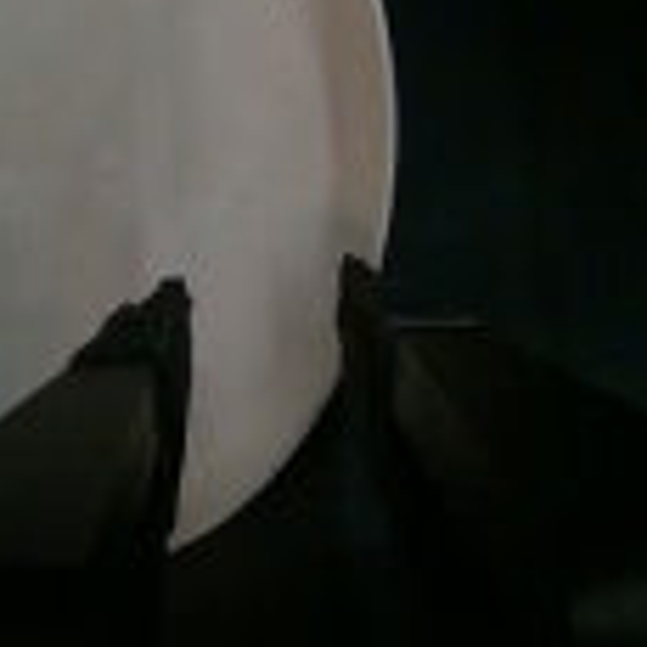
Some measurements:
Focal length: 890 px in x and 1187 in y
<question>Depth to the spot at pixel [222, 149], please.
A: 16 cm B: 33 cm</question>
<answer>A</answer>
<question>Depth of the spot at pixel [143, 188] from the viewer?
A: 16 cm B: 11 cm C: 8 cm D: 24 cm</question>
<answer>A</answer>
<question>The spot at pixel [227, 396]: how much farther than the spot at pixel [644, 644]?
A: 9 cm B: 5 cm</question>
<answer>A</answer>
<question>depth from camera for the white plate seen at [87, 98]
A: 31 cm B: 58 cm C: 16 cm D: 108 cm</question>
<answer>C</answer>
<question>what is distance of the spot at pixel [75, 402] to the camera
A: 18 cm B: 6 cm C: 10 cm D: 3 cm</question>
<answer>C</answer>
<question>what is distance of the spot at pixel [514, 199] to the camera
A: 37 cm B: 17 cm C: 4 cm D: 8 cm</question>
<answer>B</answer>
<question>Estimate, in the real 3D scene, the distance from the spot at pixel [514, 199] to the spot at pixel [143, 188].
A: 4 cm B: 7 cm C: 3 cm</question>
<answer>B</answer>
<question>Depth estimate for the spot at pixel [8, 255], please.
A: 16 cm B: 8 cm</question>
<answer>A</answer>
